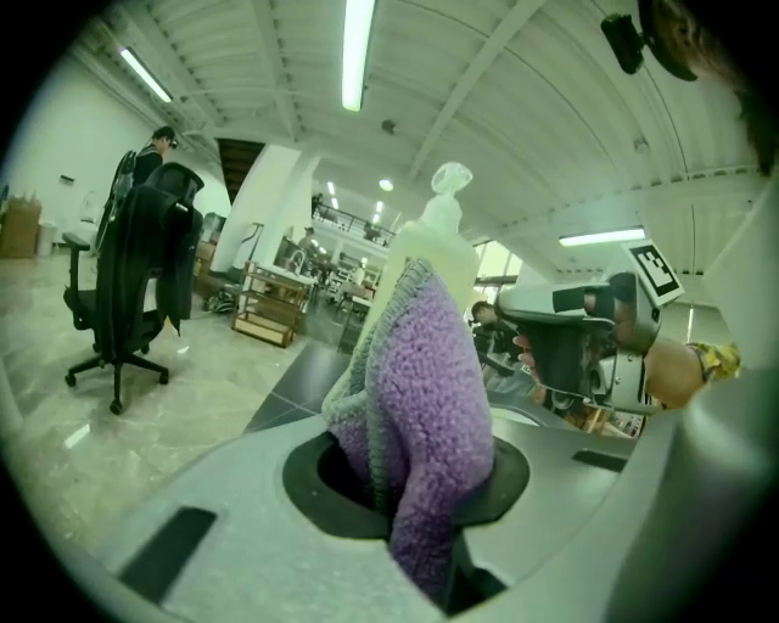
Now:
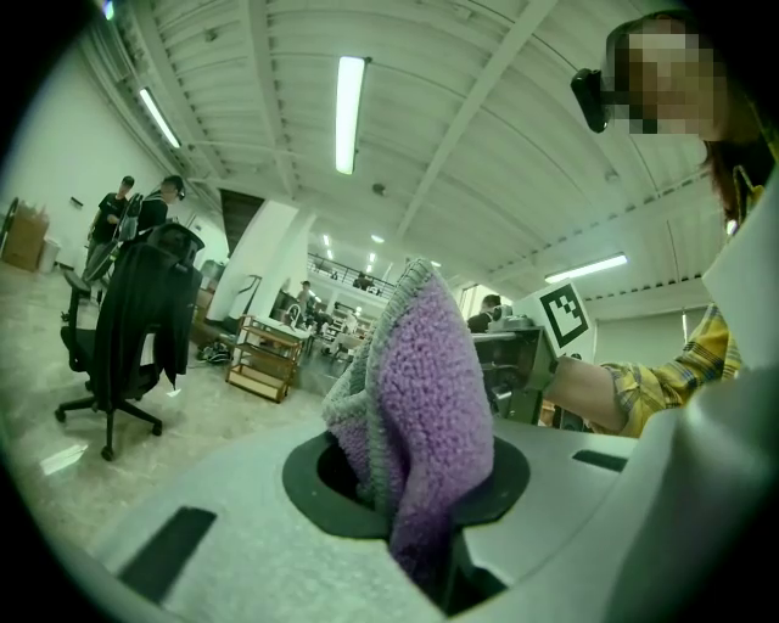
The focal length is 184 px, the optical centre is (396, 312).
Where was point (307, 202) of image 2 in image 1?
[310, 143]
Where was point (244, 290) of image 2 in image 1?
[246, 239]
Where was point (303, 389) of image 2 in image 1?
[309, 336]
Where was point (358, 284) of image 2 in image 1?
[364, 234]
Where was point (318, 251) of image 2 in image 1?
[322, 198]
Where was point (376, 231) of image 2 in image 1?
[385, 175]
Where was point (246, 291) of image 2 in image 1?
[249, 240]
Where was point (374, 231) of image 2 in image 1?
[382, 175]
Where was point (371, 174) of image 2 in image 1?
[381, 111]
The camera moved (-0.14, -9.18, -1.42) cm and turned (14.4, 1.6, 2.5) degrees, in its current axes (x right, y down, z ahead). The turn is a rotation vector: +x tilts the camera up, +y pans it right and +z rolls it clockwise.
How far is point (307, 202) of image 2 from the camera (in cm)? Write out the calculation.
In image 1: (310, 143)
Lens distortion: too large to triangulate
Depth ≈ 263.2 cm
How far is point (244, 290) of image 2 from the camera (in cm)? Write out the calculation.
In image 1: (246, 239)
Lens distortion: too large to triangulate
Depth ≈ 260.4 cm
